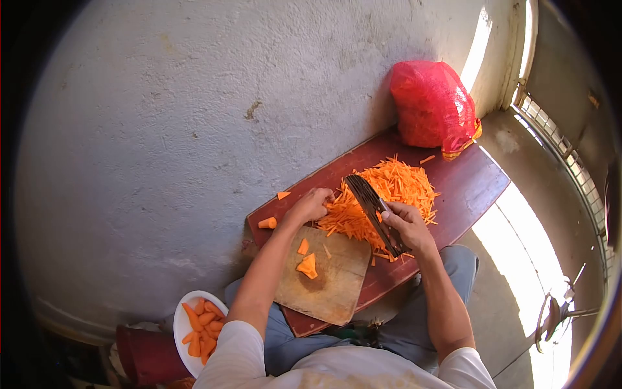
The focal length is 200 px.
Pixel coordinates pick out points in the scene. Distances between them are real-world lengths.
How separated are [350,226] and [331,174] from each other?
0.673 feet

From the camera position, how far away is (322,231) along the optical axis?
0.551 meters

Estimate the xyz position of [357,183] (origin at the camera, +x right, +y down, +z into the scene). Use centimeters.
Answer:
(9.2, -4.8, 46.5)

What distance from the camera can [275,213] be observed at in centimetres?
65.0

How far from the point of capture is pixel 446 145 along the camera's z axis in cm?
46.8

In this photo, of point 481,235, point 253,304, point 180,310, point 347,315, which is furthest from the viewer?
point 481,235

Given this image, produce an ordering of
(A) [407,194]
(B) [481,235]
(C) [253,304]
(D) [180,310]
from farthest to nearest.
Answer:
(B) [481,235], (D) [180,310], (A) [407,194], (C) [253,304]

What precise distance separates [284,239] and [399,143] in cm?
50.0

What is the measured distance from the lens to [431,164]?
56.4 centimetres

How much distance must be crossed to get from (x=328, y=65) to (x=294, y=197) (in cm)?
41.9

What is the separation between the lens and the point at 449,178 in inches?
20.83

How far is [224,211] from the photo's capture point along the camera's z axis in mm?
623

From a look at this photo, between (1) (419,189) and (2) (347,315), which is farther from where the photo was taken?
(1) (419,189)

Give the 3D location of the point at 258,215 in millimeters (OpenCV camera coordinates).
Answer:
(-206, 40, 662)

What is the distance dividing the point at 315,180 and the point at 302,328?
463 millimetres

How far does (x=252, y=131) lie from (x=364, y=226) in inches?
14.75

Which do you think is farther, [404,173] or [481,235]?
[481,235]

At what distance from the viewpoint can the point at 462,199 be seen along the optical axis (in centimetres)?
48.8

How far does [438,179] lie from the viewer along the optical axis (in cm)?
53.7

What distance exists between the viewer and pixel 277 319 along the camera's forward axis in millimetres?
494

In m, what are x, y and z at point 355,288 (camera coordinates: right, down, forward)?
(0.092, 0.211, 0.461)

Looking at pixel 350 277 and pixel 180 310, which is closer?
pixel 350 277

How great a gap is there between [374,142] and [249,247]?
0.558m
